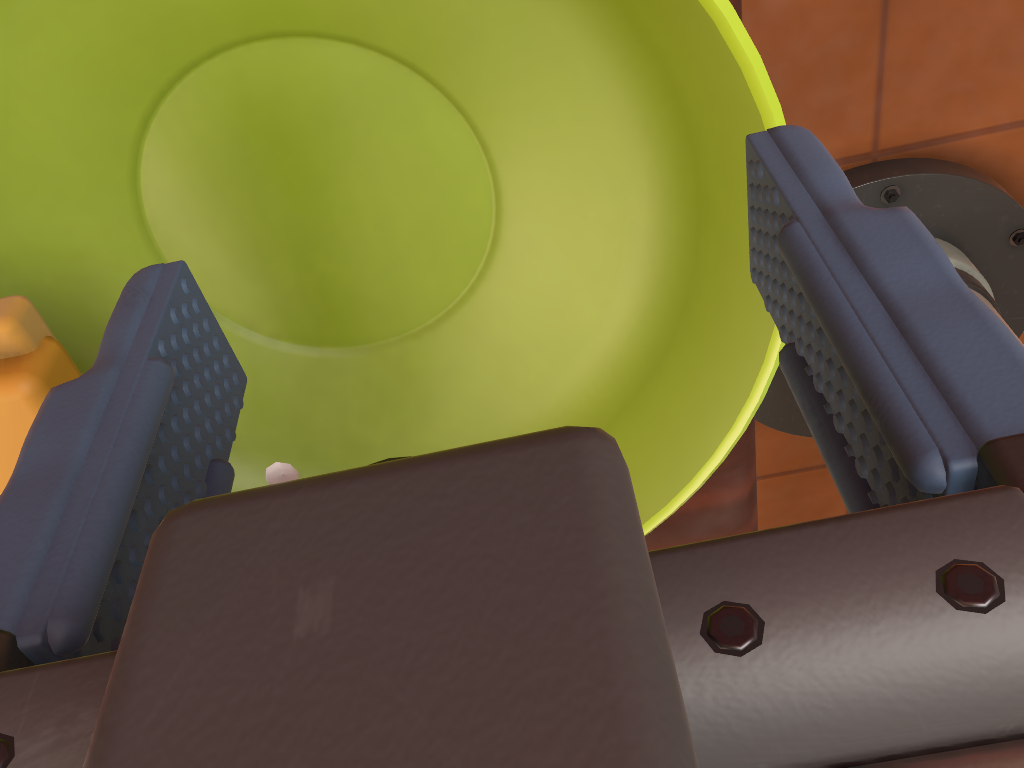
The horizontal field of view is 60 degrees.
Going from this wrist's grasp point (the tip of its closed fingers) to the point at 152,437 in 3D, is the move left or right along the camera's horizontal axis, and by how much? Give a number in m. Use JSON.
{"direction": "left", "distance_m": 0.043}

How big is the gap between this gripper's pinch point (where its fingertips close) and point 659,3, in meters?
0.13

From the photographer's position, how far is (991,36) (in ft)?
3.59

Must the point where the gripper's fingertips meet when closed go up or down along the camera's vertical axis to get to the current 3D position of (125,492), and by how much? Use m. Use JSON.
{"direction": "down", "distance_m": 0.034}

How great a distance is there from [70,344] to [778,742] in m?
0.35

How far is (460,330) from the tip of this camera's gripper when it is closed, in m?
0.23

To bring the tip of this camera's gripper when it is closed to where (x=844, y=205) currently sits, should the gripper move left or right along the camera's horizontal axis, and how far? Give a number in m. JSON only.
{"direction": "right", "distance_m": 0.052}

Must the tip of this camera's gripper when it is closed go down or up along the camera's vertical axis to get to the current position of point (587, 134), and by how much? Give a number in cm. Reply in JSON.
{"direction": "up", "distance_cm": 6.7}

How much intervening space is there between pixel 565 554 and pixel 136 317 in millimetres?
110

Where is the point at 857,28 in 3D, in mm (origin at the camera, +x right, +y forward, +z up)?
(417, 1076, 429)

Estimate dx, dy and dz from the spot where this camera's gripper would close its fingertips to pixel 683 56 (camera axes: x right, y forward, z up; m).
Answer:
(0.056, 0.101, 0.074)

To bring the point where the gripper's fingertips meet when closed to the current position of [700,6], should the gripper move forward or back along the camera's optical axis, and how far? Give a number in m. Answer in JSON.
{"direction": "forward", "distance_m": 0.067}

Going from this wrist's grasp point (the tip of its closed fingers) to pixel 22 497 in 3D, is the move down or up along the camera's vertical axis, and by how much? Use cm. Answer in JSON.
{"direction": "down", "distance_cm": 3.5}

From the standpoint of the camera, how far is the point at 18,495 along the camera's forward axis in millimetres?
112

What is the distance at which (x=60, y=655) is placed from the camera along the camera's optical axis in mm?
98

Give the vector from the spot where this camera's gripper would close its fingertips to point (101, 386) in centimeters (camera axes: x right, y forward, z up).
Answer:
(-5.2, -3.1, -2.1)

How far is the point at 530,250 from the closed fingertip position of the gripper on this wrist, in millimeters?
201

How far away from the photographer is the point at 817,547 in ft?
0.23

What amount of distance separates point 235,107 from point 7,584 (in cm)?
25.1

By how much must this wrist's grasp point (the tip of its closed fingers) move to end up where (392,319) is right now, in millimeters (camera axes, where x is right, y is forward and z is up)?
(-45, 225, 7)
